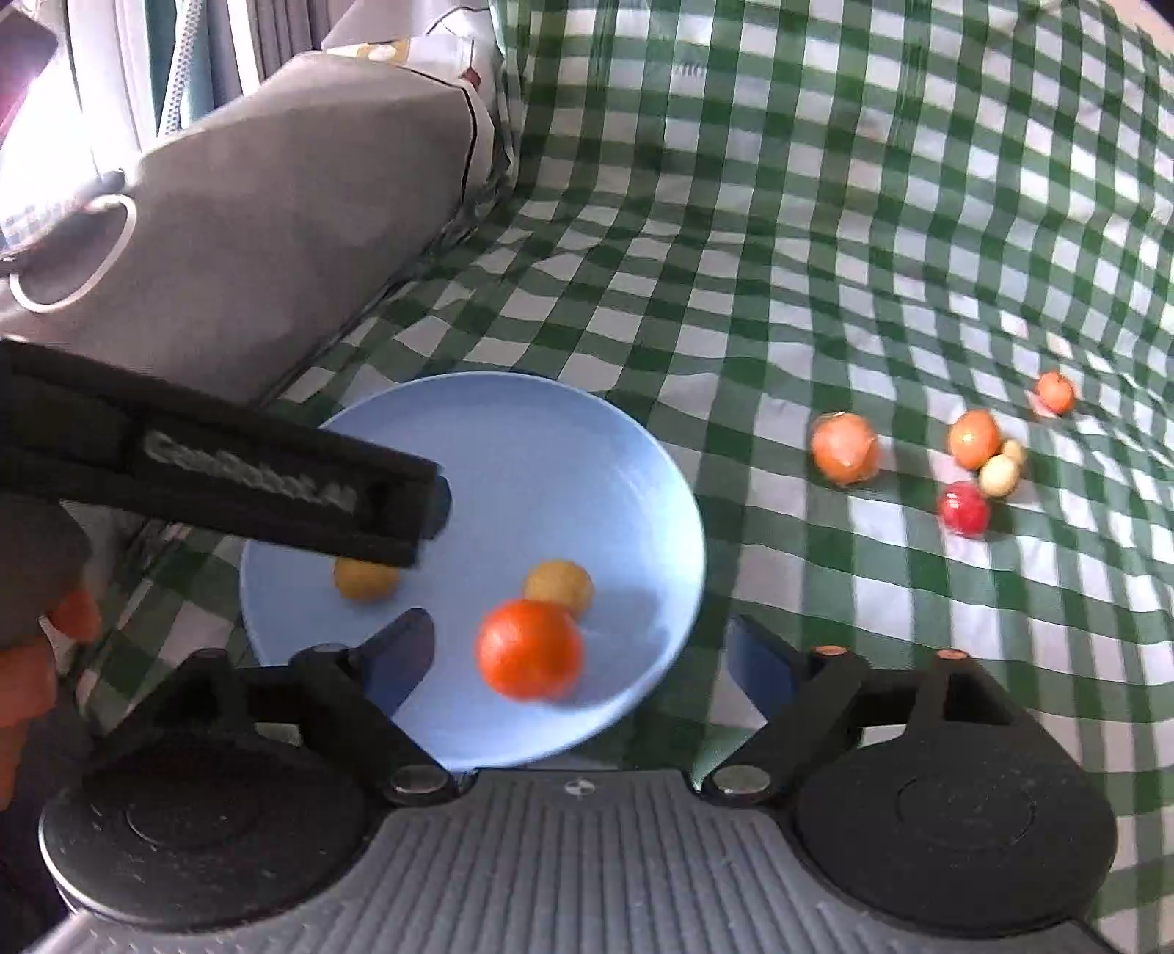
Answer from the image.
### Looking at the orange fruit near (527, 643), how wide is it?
4.0 centimetres

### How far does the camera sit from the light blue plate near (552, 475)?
25.9 centimetres

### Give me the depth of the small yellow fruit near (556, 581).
22.4 centimetres

